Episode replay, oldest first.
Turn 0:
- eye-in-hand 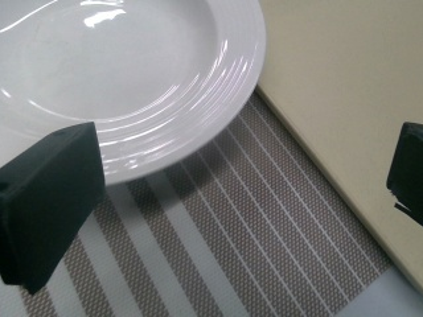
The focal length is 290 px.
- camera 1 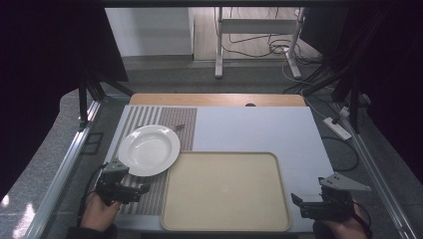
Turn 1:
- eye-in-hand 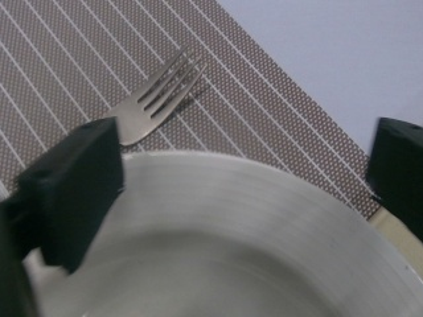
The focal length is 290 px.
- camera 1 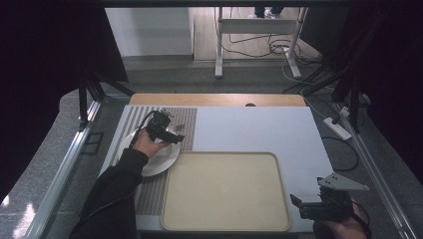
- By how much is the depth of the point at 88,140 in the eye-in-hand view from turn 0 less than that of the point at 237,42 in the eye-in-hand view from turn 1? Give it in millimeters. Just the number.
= 86
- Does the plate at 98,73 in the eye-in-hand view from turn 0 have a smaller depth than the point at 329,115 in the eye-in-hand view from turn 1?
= no
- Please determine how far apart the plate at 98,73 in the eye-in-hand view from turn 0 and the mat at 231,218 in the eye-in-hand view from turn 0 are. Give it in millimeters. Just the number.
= 129
